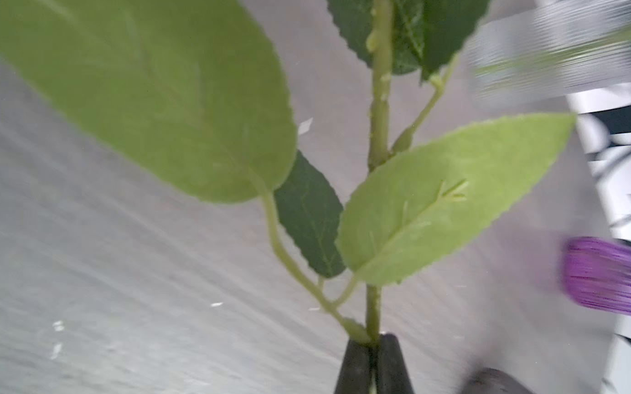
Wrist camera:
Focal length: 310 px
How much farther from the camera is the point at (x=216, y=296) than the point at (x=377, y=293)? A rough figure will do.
117 millimeters behind.
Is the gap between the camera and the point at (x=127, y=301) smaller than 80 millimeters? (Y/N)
N.
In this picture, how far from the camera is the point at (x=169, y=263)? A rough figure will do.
Approximately 191 millimeters.
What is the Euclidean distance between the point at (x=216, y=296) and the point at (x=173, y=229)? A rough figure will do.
It's about 47 millimeters.
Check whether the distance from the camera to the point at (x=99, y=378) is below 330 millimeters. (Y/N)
Y.
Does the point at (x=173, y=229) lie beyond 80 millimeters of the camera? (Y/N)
Y.
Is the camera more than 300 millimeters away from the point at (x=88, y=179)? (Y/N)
N.
